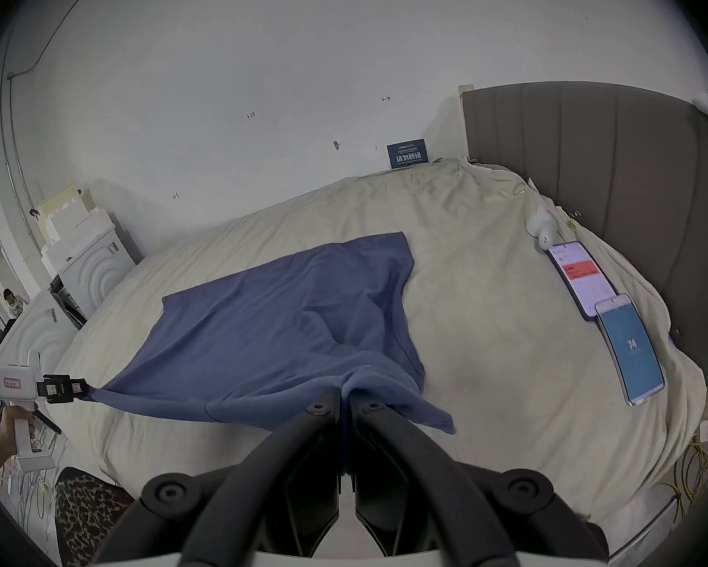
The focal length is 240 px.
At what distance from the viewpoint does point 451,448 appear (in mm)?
192

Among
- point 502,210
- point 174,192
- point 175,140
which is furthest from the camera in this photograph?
point 174,192

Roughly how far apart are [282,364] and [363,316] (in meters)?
0.133

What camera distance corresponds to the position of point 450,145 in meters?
0.968

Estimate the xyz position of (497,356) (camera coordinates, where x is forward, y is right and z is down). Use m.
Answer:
(0.251, 0.171, 0.086)

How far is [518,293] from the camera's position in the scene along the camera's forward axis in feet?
1.000

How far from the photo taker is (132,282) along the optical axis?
913 mm

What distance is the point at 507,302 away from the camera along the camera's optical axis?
0.988 feet

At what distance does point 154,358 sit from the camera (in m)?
0.374

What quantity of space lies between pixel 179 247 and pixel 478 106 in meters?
1.505

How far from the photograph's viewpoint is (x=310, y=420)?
0.077 metres

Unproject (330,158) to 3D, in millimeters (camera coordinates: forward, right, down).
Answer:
(1039, -107, -580)

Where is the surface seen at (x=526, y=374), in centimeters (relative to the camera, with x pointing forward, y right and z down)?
(22.0, 19.5, 10.2)

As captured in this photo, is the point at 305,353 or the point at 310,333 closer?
the point at 305,353

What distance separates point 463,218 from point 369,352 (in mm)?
370

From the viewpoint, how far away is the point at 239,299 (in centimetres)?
46.9

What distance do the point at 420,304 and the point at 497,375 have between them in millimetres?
151

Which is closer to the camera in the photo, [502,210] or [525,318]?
[525,318]

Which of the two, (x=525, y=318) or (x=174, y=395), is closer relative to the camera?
(x=525, y=318)

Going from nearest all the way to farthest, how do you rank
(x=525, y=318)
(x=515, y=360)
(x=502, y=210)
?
(x=515, y=360) < (x=525, y=318) < (x=502, y=210)

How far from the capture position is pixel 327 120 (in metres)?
0.929

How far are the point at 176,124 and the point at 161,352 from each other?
3.986 ft

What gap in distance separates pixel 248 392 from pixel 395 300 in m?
0.245
